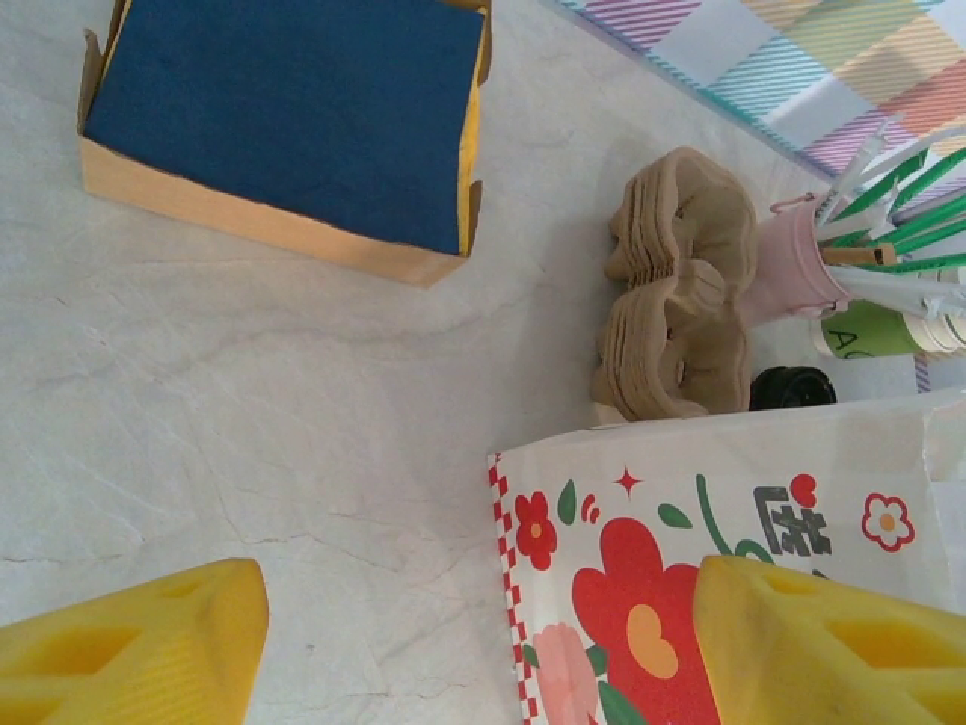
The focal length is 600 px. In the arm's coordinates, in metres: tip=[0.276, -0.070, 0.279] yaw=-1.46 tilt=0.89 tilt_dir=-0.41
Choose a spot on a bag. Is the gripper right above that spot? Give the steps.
Bag: at (612, 514)
Where the gripper would land: (212, 553)
Error right in the picture: about 0.167 m
Error up in the picture: about 0.019 m
Picture right, in the arm's axes = (cos(yaw), sin(yaw)) = (cos(-1.46), sin(-1.46)) = (0.111, -0.994)
Picture up, in the arm's axes = (-sin(yaw), cos(yaw)) = (0.994, 0.111)
Move = error right * picture right + error up * picture up = 0.167 * (0.111, -0.994) + 0.019 * (0.994, 0.111) = (0.037, -0.164) m
Target = tip + move = (0.276, -0.070) + (0.037, -0.164) = (0.313, -0.234) m
Length of the move = sqrt(0.037^2 + (-0.164)^2) = 0.168 m
Lined up (within 0.02 m)? 0.168 >= 0.02, so no
